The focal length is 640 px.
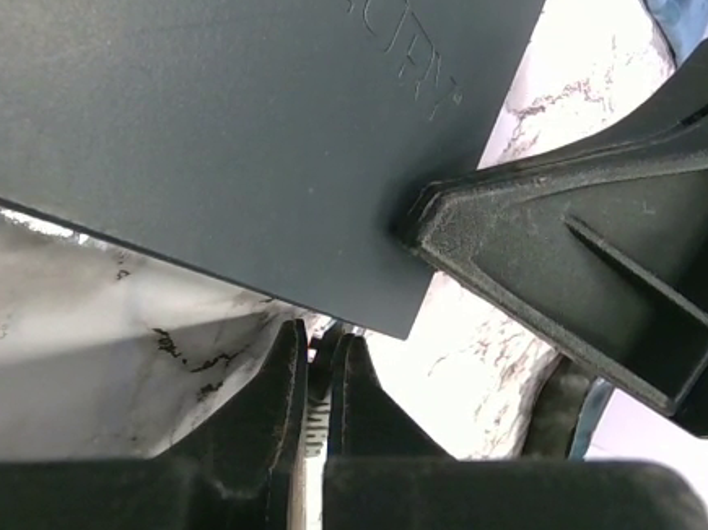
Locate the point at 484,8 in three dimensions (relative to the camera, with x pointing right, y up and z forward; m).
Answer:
(0.027, 0.054, 0.133)

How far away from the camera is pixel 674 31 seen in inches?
17.24

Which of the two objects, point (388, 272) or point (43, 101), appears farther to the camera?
point (388, 272)

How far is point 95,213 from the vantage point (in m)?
0.068

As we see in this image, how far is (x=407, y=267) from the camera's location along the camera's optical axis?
0.141m

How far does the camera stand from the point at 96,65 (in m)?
0.062

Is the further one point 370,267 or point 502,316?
point 502,316

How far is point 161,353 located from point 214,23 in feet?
0.228

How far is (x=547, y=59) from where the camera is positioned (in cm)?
25.8

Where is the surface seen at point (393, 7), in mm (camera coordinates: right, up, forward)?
(6, 42, 104)

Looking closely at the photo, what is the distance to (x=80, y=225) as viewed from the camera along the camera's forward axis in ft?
0.219

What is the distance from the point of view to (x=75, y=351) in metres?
0.105

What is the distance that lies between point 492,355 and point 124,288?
258 millimetres

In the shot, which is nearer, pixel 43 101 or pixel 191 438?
pixel 43 101

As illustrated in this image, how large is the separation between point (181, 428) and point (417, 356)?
12.2cm

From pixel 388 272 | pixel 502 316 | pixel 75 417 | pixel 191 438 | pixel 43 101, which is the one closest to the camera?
pixel 43 101

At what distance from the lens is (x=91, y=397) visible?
0.111 metres

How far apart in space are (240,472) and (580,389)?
1.431 feet

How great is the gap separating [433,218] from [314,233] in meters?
0.028

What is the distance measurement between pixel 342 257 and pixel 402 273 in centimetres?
2.9

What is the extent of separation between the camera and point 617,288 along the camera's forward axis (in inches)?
5.82

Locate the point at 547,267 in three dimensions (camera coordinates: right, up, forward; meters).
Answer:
(0.042, -0.001, 0.137)

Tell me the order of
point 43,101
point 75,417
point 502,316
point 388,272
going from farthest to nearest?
point 502,316, point 388,272, point 75,417, point 43,101
